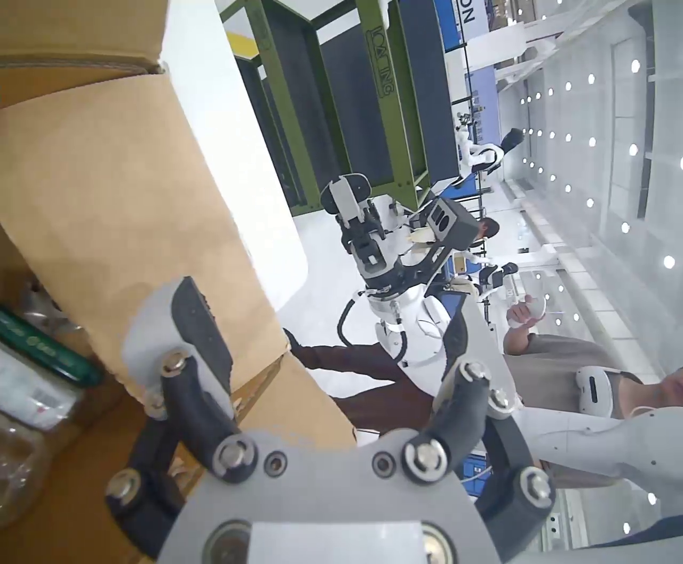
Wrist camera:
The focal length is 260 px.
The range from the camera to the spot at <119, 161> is 14 cm.
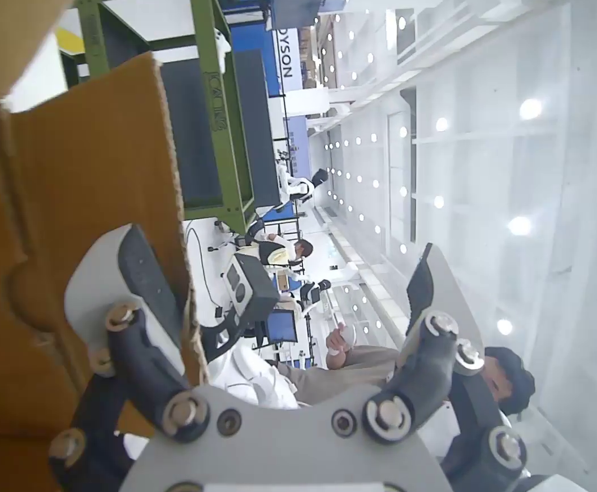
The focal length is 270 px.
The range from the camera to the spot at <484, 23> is 361 cm.
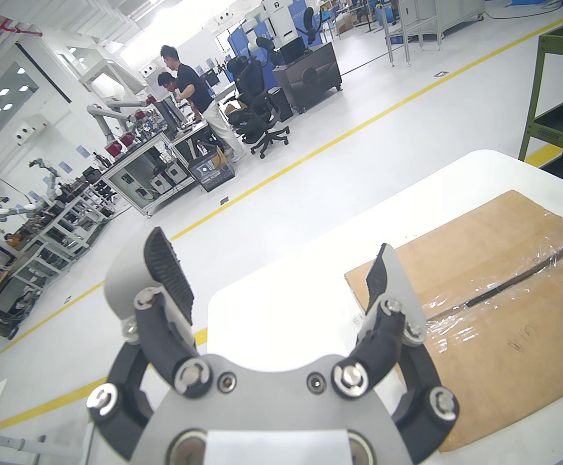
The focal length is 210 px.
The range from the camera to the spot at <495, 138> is 132 cm.
